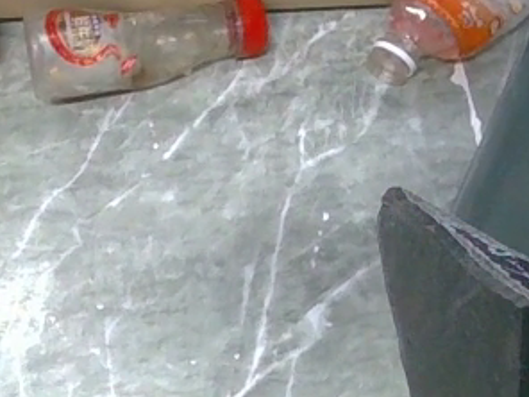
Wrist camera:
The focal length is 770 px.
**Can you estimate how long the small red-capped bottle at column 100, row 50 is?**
147 mm

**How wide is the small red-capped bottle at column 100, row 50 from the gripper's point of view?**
48 mm

